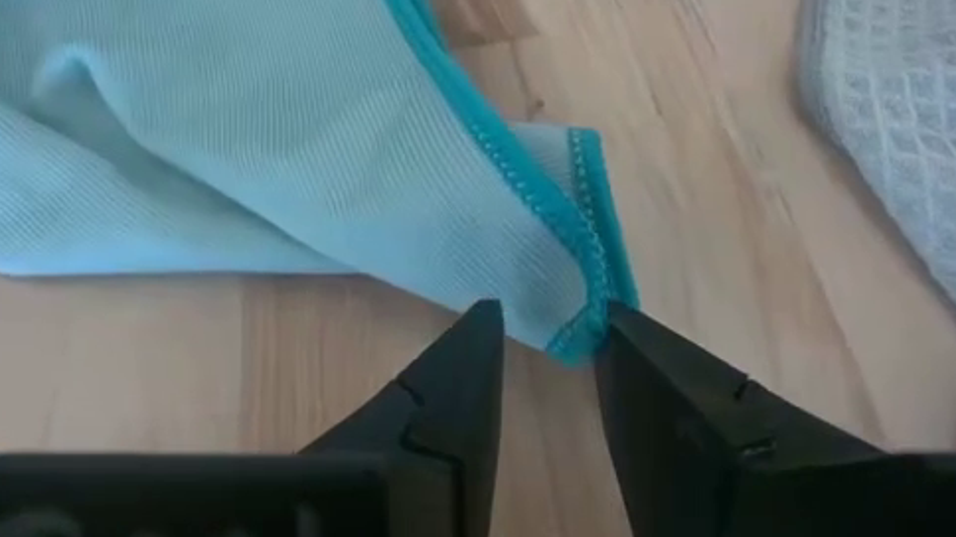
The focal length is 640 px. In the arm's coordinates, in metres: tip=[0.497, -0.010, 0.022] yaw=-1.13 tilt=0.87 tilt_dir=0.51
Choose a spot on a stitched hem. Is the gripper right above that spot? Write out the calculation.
Stitched hem: at (589, 230)
Spot straight below the gripper: (547, 341)
Gap right in the picture ≈ 0.009 m
Gap up in the picture ≈ 0.018 m
Picture right, in the arm's axes = (cos(yaw), sin(yaw)) = (cos(-1.13), sin(-1.13)) = (0.427, -0.904)
Picture up, in the arm's axes = (-sin(yaw), cos(yaw)) = (0.904, 0.427)
Move = gap right × picture right + gap up × picture up = 0.009 × (0.427, -0.904) + 0.018 × (0.904, 0.427) = (0.020, 0.000) m
New position = tip + move = (0.497, -0.010) + (0.020, 0.000) = (0.517, -0.010) m
Distance to move = √(0.020² + 0.000²) = 0.02000 m
Lined up (within 0.02 m)? 0.02000 ≥ 0.02, so no
